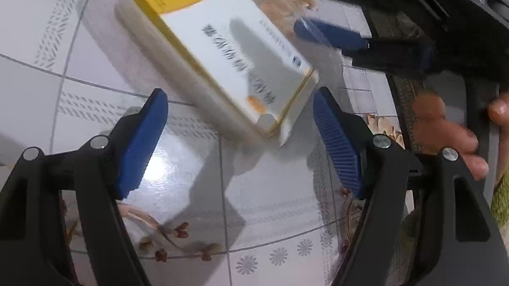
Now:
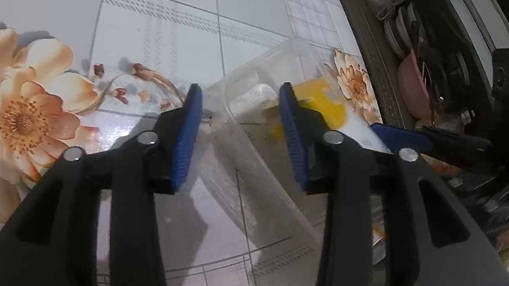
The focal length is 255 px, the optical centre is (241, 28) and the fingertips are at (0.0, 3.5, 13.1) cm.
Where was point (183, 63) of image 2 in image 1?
[169, 188]
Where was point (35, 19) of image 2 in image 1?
out of view
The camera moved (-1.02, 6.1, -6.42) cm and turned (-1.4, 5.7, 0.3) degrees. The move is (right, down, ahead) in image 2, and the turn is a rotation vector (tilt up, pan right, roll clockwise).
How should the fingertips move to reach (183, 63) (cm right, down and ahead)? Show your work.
Match in image 1: (169, 188)
Lens distortion: too large to triangulate
Estimated depth ≈ 17.7 cm
Right of the camera = (x - centre x) * depth / focal length = (183 - 241) * 17.7 / 255 = -4.0 cm
Down from the camera = (y - centre y) * depth / focal length = (63 - 28) * 17.7 / 255 = 2.4 cm
Offset = (right, down, depth) - fingertips = (-4.0, 2.4, 17.7) - (0.0, 3.5, 13.1) = (-4.0, -1.1, 4.6) cm
Between the fingers? no
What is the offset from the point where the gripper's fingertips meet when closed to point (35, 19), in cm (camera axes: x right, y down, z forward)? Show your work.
Match in image 1: out of view, so can't triangulate
Estimated depth ≈ 11.9 cm
Right of the camera ≈ -12.8 cm
Down from the camera ≈ -0.5 cm
Offset = (right, down, depth) - fingertips = (-12.8, -0.5, 11.9) - (0.0, 3.5, 13.1) = (-12.8, -4.0, -1.2) cm
Between the fingers? no
